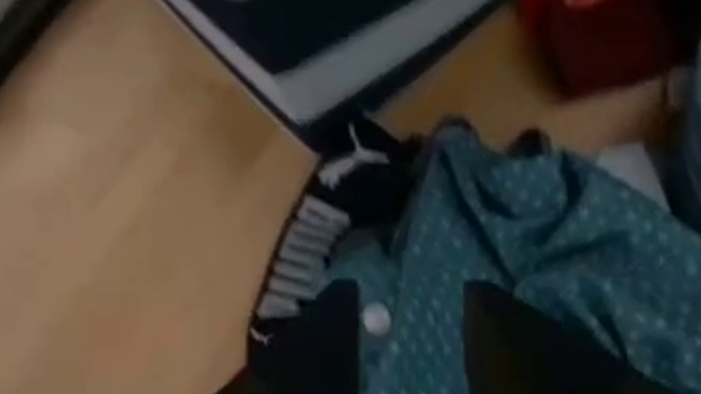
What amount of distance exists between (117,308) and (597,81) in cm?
30.4

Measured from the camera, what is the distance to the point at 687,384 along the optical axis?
0.838 feet

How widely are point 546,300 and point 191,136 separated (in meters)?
0.232

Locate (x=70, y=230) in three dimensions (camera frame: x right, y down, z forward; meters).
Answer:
(-0.167, 0.020, 0.395)

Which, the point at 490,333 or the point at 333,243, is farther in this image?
the point at 333,243

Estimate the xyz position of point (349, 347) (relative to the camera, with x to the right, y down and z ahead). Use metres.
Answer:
(0.000, 0.019, 0.084)

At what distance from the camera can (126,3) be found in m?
0.432

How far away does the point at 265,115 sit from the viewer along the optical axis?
15.94 inches

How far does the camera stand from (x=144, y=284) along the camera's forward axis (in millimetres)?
383

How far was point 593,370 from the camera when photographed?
7.4 centimetres

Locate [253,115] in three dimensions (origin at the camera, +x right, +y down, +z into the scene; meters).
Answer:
(-0.059, -0.049, 0.406)

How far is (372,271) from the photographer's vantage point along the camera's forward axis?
28.9 centimetres

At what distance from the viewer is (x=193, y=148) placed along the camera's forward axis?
1.322 ft

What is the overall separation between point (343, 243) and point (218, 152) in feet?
0.370

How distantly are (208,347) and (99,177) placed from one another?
124 millimetres

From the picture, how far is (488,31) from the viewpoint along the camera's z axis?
0.409 meters

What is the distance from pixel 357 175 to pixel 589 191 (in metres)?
0.105

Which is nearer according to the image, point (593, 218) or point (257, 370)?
point (257, 370)

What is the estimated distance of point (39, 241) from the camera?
0.394 metres

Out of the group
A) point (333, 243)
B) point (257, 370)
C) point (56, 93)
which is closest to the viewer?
point (257, 370)

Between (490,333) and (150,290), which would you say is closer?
(490,333)

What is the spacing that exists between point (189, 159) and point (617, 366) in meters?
0.353

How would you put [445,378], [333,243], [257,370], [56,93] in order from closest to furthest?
1. [257,370]
2. [445,378]
3. [333,243]
4. [56,93]
